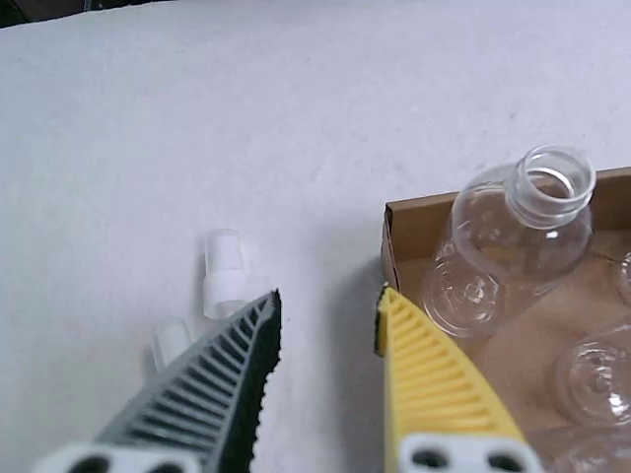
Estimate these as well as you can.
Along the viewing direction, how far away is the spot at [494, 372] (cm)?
Maybe 20.9 cm.

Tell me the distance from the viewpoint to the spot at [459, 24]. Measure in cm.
About 31.1 cm from the camera.

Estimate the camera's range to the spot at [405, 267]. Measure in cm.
Approximately 23.6 cm.

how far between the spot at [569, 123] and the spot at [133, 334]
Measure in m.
Best guess: 0.276 m.

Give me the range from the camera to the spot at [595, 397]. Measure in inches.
The camera is 7.7 in from the spot at [595, 397].

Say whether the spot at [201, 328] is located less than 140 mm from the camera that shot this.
No

